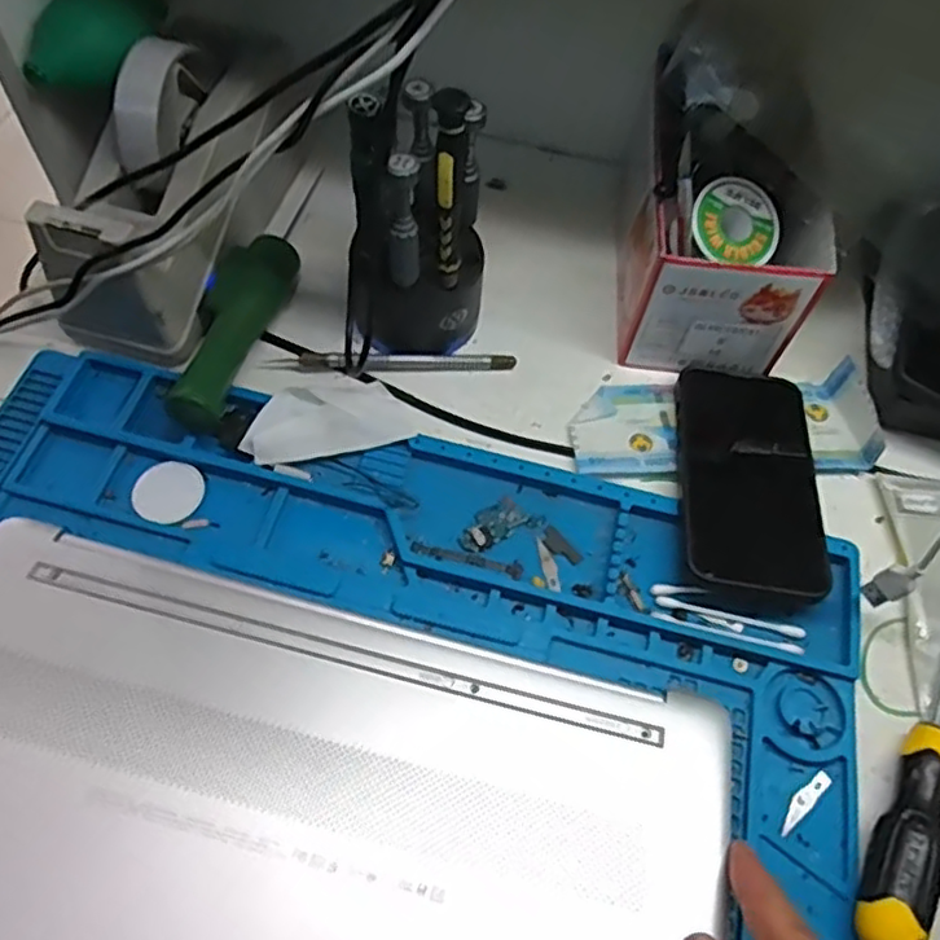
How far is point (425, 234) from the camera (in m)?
0.383
